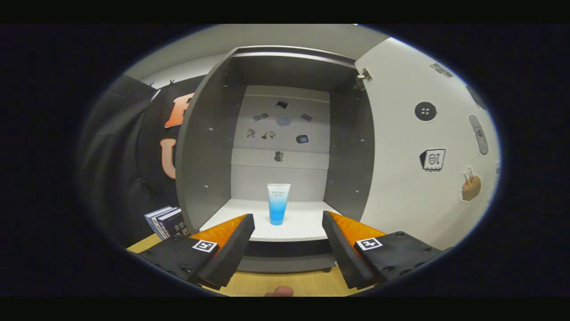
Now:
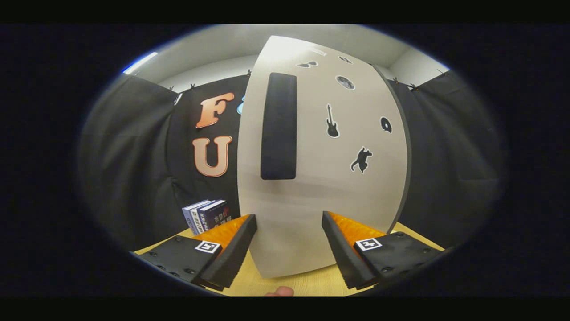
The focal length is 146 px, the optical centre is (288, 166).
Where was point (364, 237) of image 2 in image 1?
on the gripper
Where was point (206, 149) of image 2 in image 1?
[173, 151]
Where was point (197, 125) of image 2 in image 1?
[165, 125]
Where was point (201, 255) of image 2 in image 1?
on the gripper
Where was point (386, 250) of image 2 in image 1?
on the gripper
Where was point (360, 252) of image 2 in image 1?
on the gripper
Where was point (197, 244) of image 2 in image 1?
on the gripper
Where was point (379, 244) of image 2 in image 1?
on the gripper
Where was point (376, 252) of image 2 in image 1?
on the gripper
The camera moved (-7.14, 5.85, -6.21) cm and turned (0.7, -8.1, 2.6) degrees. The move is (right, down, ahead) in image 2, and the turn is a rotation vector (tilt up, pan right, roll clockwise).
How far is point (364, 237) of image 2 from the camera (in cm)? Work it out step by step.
Match in image 1: it moves with the camera, so can't triangulate
Estimated depth ≈ 8.9 cm
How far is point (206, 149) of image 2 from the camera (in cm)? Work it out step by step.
Match in image 1: (173, 151)
Lens distortion: too large to triangulate
Estimated depth ≈ 84.2 cm
